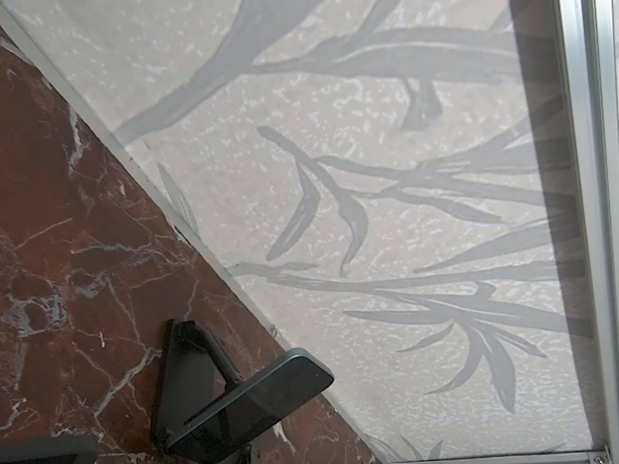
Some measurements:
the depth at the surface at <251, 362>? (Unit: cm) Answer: 54.5 cm.
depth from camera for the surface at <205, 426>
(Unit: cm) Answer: 35.9 cm.
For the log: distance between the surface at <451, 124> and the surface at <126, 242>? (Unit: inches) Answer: 12.5 in.
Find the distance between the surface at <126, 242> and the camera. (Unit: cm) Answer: 41.7 cm.
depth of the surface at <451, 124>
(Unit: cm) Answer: 44.2 cm.
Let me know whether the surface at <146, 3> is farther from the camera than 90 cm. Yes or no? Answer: No.
